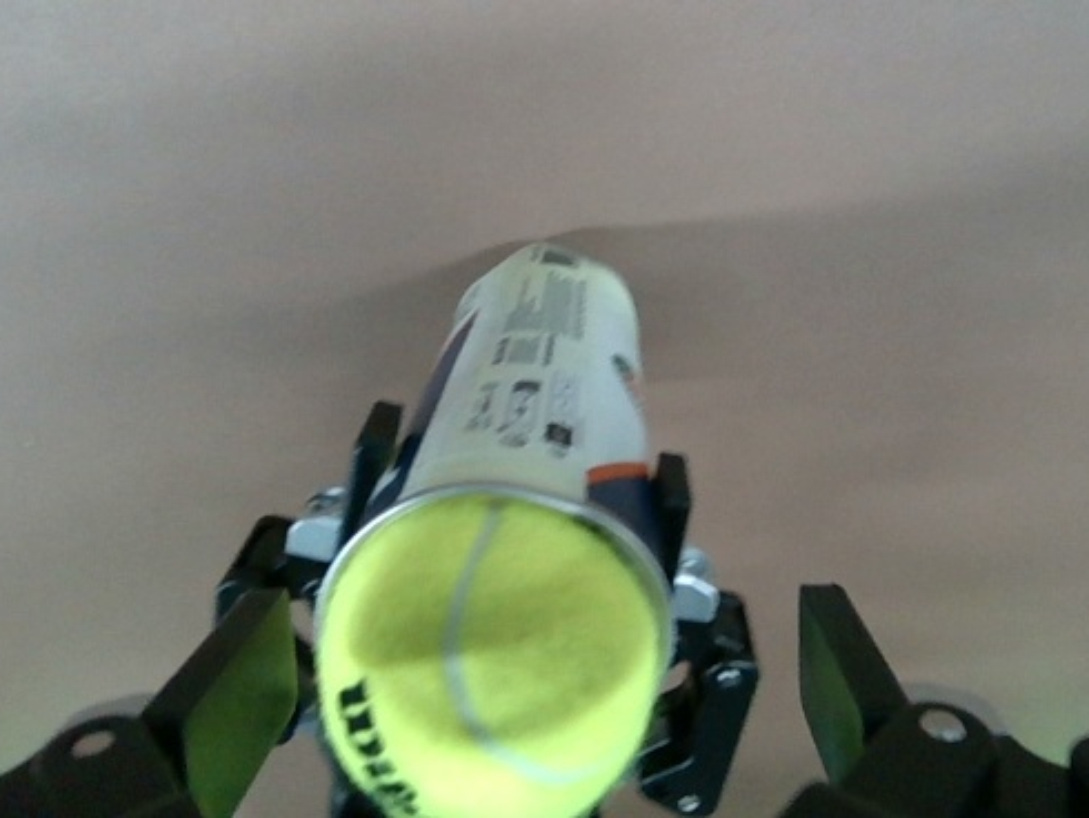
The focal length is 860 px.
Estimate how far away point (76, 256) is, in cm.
37.5
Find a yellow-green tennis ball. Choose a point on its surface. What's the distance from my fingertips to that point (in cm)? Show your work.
Where the fingertips would meet: pixel (546, 601), depth ≈ 16.4 cm
Yellow-green tennis ball: pixel (492, 656), depth ≈ 16.8 cm
Forward = object depth − fingertip depth = 16.8 − 16.4 = 0.4 cm
Right of the fingertips ≈ -1.1 cm
Down from the fingertips ≈ 1.2 cm
Total distance = √(forward² + right² + down²) = √(0.4² + (-1.1)² + 1.2²) = 1.7 cm
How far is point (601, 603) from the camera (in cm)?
17.1
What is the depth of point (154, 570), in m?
0.44
